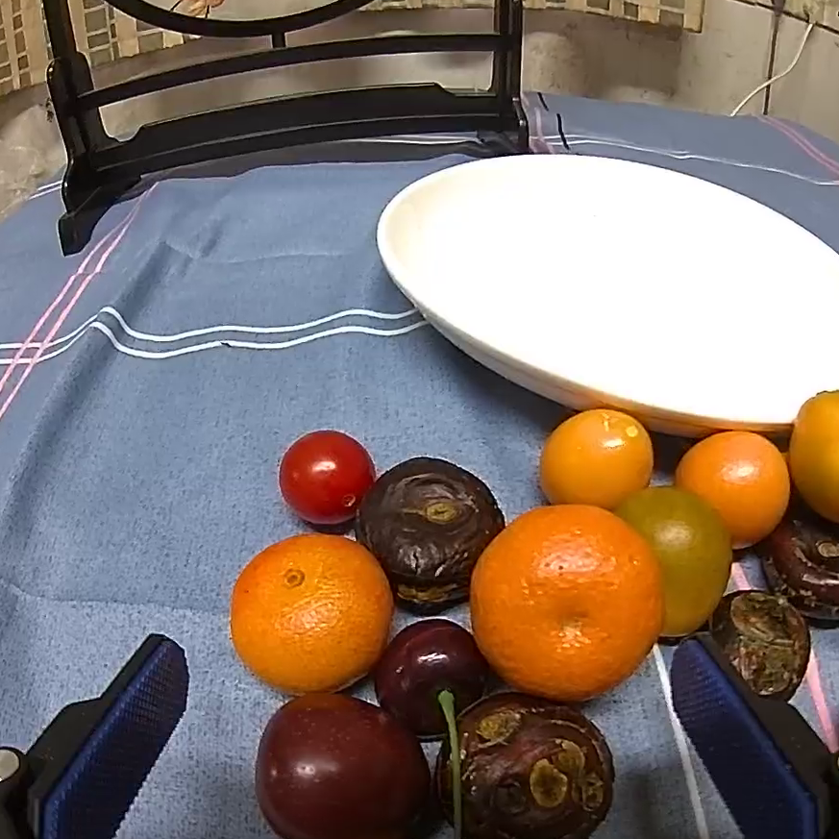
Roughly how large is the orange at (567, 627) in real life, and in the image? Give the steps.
Real size ~ 4.3 cm
Edge pixels: (567, 505), (567, 700)
Apparent size = 700 - 505 = 195 px
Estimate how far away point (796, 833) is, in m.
0.057
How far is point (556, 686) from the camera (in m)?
0.118
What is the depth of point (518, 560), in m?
0.122
